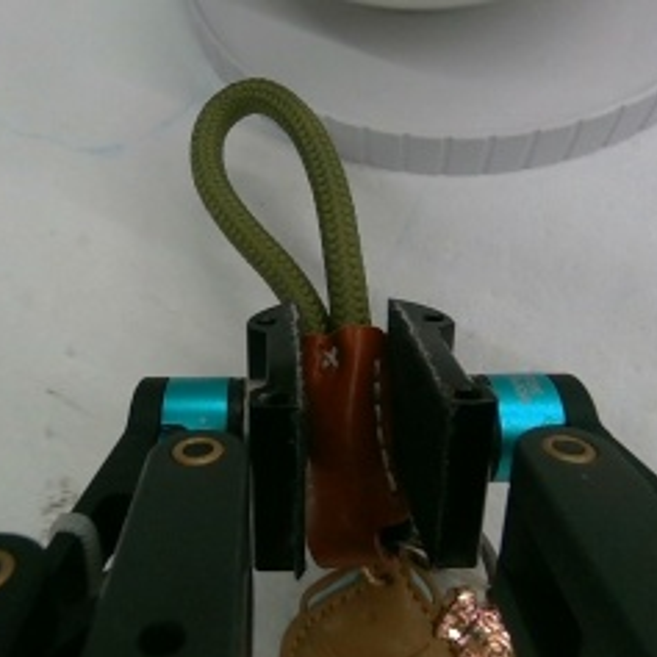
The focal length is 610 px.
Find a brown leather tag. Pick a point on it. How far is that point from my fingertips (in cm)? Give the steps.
Where the fingertips would meet: at (330, 367), depth ~ 11.2 cm
Brown leather tag: at (353, 492), depth ~ 9.6 cm
Forward = object depth - fingertip depth = 9.6 - 11.2 = -1.6 cm
Right of the fingertips ~ 0.3 cm
Down from the fingertips ~ 1.9 cm
Straight-line distance = sqrt(forward**2 + right**2 + down**2) = sqrt((-1.6)**2 + 0.3**2 + 1.9**2) = 2.5 cm
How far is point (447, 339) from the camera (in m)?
0.099
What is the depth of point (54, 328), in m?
0.161
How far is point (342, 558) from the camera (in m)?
0.096
